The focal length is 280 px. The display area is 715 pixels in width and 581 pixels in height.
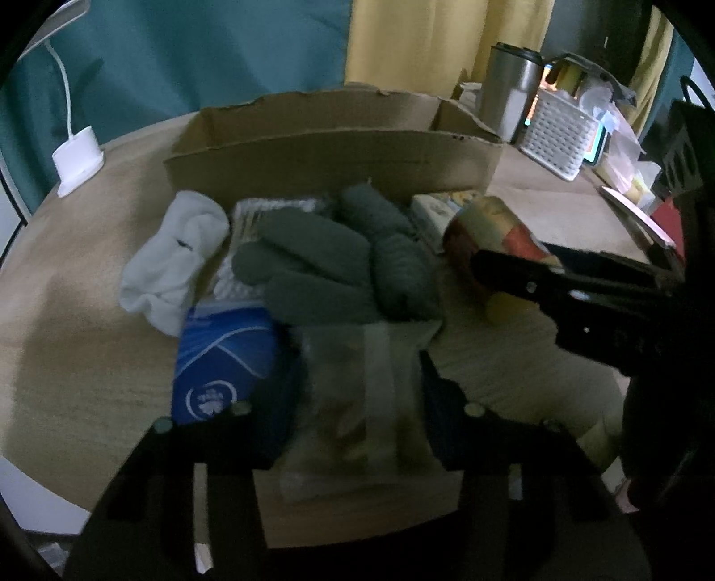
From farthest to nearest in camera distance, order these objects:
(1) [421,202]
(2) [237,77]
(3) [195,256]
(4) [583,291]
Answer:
(2) [237,77], (1) [421,202], (3) [195,256], (4) [583,291]

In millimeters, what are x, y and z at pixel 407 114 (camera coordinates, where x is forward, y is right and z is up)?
(244, 55, 184)

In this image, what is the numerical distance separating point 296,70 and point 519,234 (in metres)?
0.475

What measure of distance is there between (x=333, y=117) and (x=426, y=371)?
0.251 m

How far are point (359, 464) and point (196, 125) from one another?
0.274m

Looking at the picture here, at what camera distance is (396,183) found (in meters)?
0.186

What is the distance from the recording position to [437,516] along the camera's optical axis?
0.094 metres

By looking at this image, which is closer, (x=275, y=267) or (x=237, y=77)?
(x=275, y=267)

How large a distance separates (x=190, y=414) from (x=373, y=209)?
147 millimetres

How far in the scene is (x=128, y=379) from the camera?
4.65 inches

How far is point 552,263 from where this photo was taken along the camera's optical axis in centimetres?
11.8

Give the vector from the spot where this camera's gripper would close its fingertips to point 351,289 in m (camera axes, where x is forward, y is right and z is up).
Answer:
(0.001, -0.002, 0.035)

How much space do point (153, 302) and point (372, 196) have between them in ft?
0.474

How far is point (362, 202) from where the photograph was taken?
15.4cm

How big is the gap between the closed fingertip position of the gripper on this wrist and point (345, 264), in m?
0.047

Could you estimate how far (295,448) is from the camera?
9.4cm

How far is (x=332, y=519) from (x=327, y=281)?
0.116 metres

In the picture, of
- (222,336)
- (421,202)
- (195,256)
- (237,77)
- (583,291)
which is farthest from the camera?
(237,77)

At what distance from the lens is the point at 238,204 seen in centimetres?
17.2

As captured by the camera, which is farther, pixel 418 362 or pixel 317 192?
pixel 317 192

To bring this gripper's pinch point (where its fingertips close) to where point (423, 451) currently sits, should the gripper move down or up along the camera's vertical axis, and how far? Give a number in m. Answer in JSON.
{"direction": "down", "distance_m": 0.028}

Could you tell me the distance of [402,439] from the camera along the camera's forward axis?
0.089 meters

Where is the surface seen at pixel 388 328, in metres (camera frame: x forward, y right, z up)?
(0.118, 0.014, -0.017)

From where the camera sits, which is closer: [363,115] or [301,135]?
[301,135]

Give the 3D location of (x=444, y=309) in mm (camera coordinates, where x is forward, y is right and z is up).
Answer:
(163, 55, -13)

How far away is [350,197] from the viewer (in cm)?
15.5

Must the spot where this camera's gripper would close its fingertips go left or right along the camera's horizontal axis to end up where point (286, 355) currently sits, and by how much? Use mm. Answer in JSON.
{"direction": "left", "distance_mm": 27}
